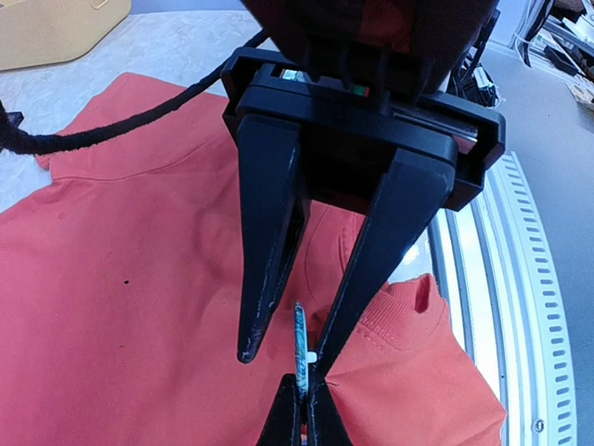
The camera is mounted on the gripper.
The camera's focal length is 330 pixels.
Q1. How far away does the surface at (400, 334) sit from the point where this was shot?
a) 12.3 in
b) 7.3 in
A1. b) 7.3 in

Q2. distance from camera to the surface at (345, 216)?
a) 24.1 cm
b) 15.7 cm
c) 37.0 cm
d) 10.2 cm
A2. a) 24.1 cm

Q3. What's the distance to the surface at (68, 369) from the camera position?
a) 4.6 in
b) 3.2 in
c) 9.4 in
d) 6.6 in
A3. d) 6.6 in

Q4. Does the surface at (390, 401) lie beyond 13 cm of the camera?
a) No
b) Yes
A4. b) Yes

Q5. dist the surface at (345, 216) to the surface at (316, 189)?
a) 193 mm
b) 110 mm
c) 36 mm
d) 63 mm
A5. b) 110 mm

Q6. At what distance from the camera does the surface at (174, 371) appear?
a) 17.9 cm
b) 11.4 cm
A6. a) 17.9 cm

